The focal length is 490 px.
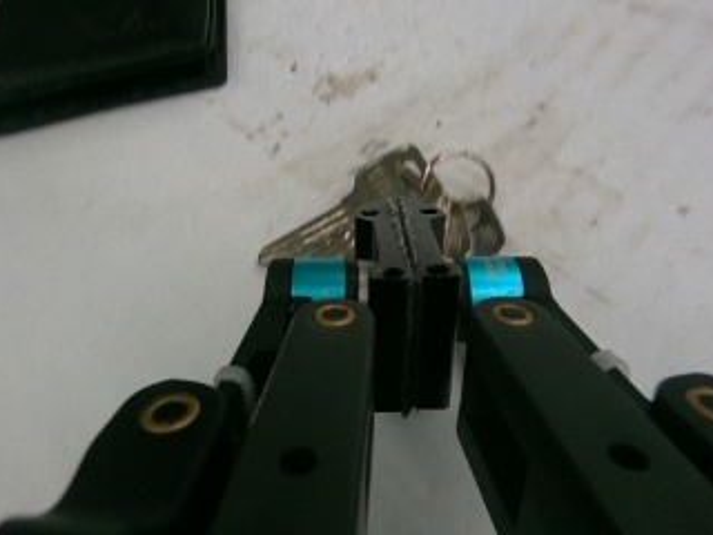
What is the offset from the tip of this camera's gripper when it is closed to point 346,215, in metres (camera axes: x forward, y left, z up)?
(0.014, 0.011, 0.020)

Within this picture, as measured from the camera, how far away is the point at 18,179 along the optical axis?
0.165 meters

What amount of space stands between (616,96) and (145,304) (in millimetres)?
147

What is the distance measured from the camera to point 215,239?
13.9 centimetres

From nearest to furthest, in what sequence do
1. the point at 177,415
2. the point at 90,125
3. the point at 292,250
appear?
1. the point at 177,415
2. the point at 292,250
3. the point at 90,125

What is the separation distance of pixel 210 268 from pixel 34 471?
6.4 centimetres

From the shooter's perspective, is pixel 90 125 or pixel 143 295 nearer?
pixel 143 295

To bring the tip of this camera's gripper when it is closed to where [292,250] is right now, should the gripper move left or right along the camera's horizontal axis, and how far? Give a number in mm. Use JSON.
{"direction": "left", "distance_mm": 26}

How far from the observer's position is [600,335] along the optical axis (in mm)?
109

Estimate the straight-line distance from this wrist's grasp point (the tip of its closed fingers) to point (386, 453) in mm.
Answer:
35

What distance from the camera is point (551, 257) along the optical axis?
0.120 m

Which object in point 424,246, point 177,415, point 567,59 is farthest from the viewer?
point 567,59

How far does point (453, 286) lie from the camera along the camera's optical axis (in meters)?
0.085

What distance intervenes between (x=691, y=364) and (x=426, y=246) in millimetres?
65

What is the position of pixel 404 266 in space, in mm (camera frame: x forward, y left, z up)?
(87, -9, 0)

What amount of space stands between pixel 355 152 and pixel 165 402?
0.337 ft

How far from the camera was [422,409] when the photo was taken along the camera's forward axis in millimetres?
92

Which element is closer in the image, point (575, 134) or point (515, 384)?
point (515, 384)

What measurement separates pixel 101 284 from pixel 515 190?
119 millimetres

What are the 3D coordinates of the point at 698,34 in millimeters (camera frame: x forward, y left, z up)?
(148, -105, 72)

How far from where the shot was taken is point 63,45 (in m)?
0.171

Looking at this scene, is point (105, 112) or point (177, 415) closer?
point (177, 415)

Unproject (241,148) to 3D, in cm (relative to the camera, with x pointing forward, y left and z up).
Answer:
(15.5, 3.7, 3.8)

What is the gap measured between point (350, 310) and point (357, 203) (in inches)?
2.22

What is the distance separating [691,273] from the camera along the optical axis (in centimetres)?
11.3

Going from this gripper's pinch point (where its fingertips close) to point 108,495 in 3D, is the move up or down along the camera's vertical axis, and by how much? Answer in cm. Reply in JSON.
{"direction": "down", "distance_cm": 1.7}

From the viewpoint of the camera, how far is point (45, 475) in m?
0.114
